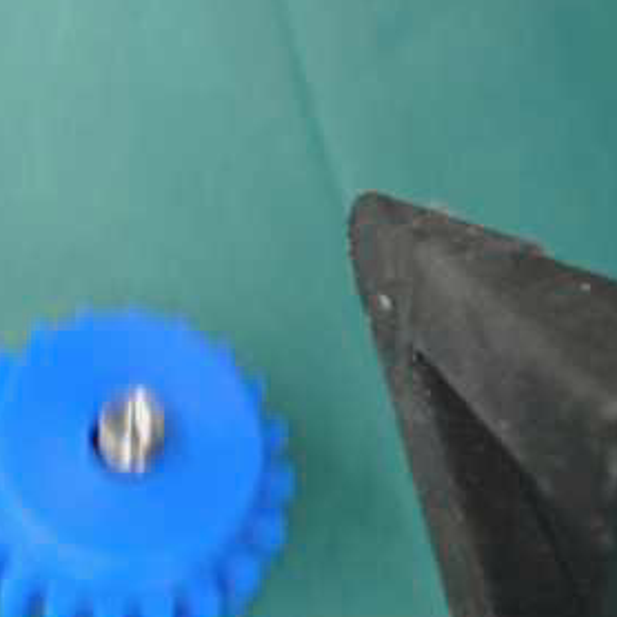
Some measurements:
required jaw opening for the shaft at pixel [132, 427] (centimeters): 1.2
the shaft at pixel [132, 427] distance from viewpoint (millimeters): 251
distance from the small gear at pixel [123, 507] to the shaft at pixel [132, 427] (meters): 0.014
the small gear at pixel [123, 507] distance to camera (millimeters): 246
